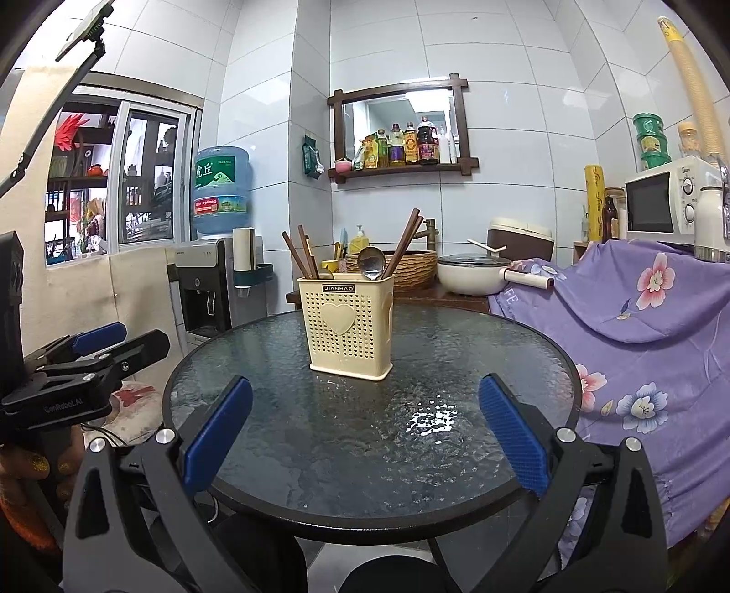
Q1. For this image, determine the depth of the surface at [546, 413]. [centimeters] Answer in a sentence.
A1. The photo places the surface at [546, 413] at a depth of 28.2 centimetres.

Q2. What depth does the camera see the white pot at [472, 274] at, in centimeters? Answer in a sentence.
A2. From the lens, the white pot at [472, 274] is about 88.9 centimetres away.

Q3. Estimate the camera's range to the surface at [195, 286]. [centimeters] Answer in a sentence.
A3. In this image, the depth of the surface at [195, 286] is roughly 104.9 centimetres.

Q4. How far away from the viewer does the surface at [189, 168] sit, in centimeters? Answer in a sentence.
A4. The camera is separated from the surface at [189, 168] by 110.5 centimetres.

